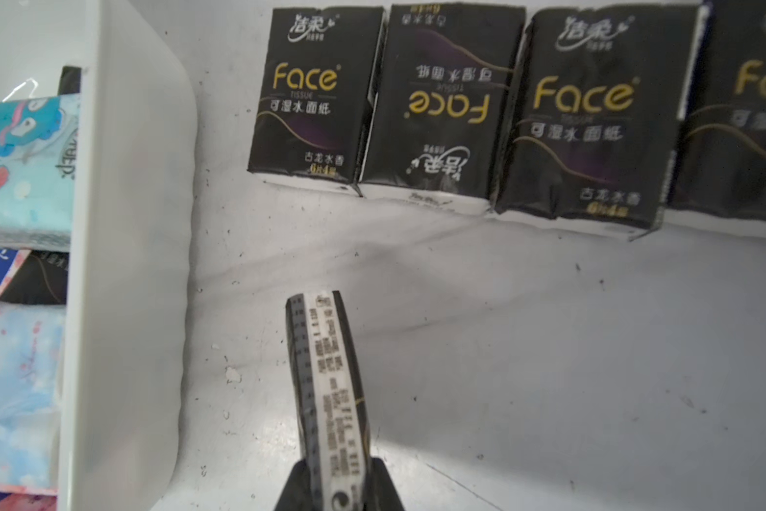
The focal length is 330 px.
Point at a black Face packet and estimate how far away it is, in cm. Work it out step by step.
Position in the image: (451, 47)
Edges: (379, 91), (502, 112)
Size in the image = √((502 − 379)² + (112 − 91)²) = 125 px
Physical size ≈ 4.3 cm
Depth = focal length × physical size / size in the image = 330 × 4.3 / 125 = 11.4 cm
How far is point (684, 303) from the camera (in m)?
0.12
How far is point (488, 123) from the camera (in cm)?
11.2
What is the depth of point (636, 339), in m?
0.12
